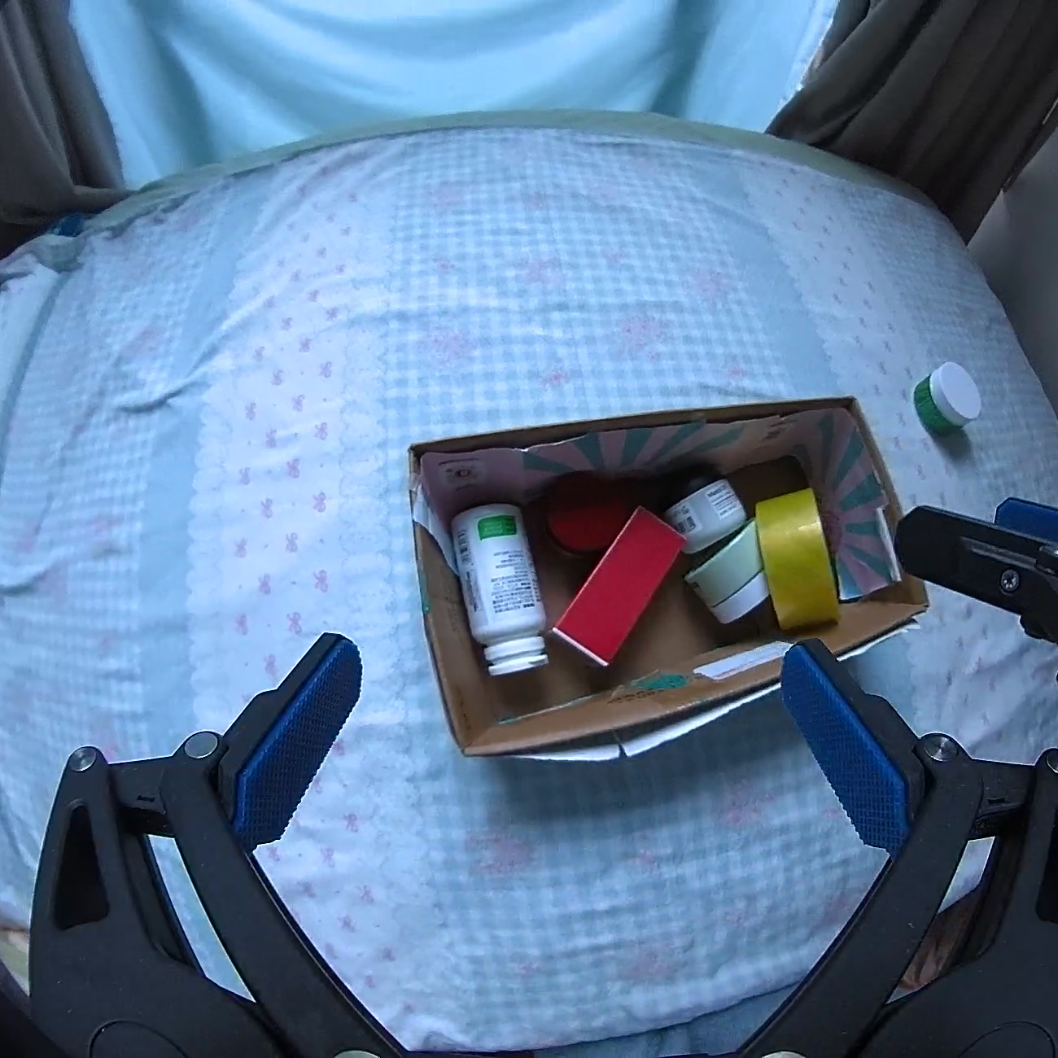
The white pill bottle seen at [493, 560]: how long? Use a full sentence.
In real life, the white pill bottle seen at [493, 560] is about 0.111 meters long.
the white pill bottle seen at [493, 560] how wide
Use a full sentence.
In reality, the white pill bottle seen at [493, 560] is 0.049 meters wide.
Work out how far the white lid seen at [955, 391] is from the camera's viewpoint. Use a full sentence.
The white lid seen at [955, 391] appears at a camera distance of 0.445 meters.
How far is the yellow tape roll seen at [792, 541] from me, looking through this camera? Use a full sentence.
The estimated depth of the yellow tape roll seen at [792, 541] from the camera is 0.312 meters.
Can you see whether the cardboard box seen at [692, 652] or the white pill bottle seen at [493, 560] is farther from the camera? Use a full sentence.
Measured from the camera, the farther of the cardboard box seen at [692, 652] and the white pill bottle seen at [493, 560] is the cardboard box.
